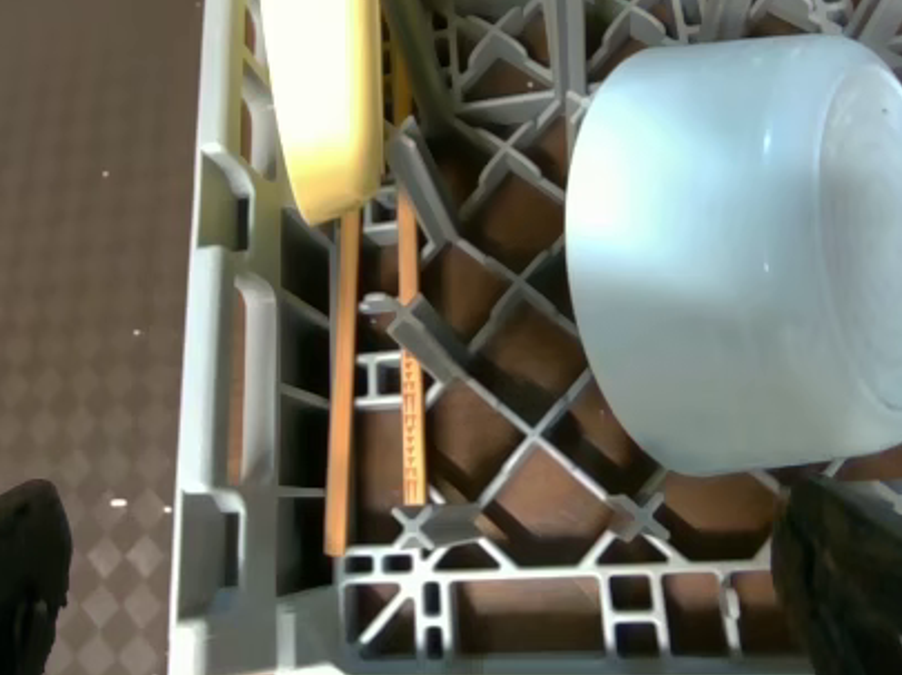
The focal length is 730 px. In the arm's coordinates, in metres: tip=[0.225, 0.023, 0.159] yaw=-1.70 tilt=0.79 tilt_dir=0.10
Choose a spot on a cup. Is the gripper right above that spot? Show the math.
Cup: pixel (760, 259)
Spot straight below the gripper: (522, 537)
Error right in the image ≈ 0.060 m
Error up in the image ≈ 0.052 m
Image right, in the arm's axes = (cos(yaw), sin(yaw)) = (cos(-1.70), sin(-1.70)) = (-0.129, -0.992)
Image up, in the arm's axes = (-sin(yaw), cos(yaw)) = (0.992, -0.129)
Move = error right × image right + error up × image up = 0.060 × (-0.129, -0.992) + 0.052 × (0.992, -0.129) = (0.044, -0.066) m
New position = tip + move = (0.225, 0.023) + (0.044, -0.066) = (0.269, -0.043) m
Distance to move = √(0.044² + (-0.066)²) = 0.079 m
Lined up (within 0.02 m)? 0.079 ≥ 0.02, so no
